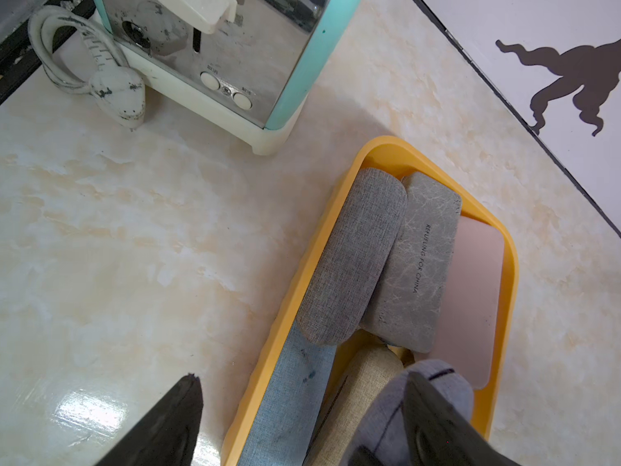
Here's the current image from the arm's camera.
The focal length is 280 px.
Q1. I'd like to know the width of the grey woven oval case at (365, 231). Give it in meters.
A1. 0.052 meters

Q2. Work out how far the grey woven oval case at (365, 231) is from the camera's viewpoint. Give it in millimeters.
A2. 239 millimeters

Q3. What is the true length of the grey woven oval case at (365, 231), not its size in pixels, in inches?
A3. 6.2 inches

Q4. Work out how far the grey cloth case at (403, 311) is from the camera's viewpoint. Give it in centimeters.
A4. 24.8 centimeters

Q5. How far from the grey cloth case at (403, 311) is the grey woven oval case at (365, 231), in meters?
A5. 0.078 meters

